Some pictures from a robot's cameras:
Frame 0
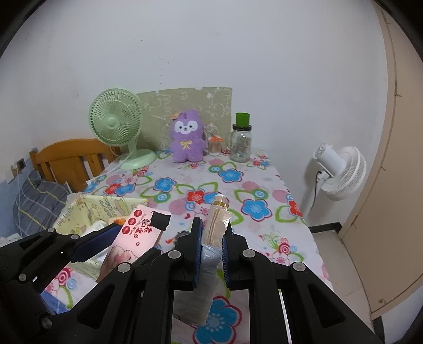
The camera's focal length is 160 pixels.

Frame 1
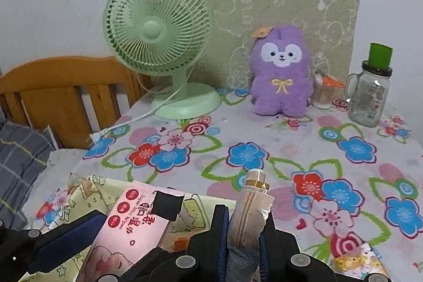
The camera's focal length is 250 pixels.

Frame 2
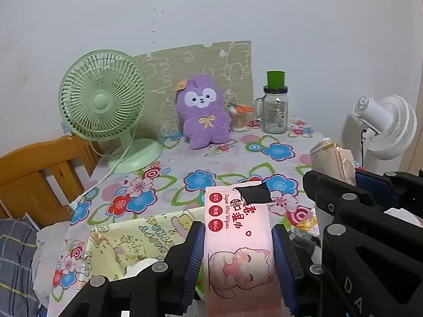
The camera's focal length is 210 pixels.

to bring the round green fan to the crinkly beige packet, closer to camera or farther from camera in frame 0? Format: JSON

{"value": "closer"}

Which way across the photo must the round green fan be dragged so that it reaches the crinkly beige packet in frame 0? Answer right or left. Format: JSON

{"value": "right"}

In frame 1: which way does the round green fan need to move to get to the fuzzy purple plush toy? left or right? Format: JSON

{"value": "right"}

